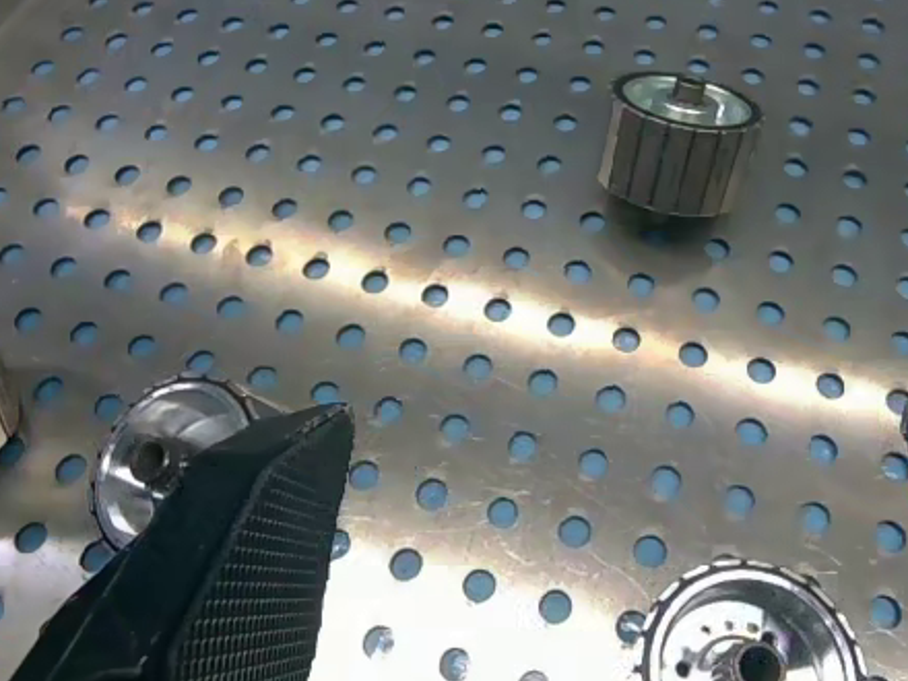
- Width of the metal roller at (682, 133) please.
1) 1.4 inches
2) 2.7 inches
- 1)
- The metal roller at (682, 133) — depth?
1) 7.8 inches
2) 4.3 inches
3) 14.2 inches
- 1)
